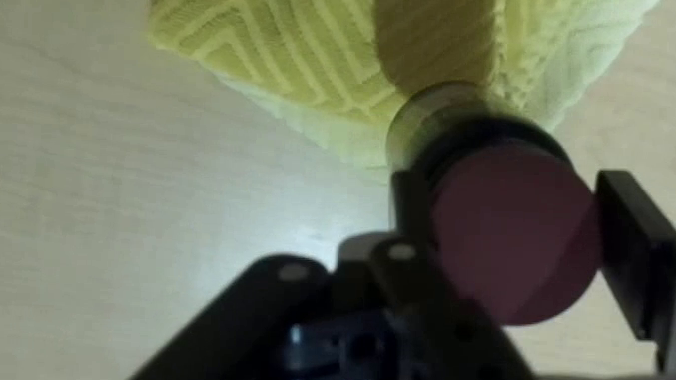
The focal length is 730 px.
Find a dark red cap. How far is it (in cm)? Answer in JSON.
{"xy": [518, 237], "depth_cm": 16.0}
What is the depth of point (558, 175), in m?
0.161
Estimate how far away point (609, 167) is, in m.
0.372
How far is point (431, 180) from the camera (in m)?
0.165
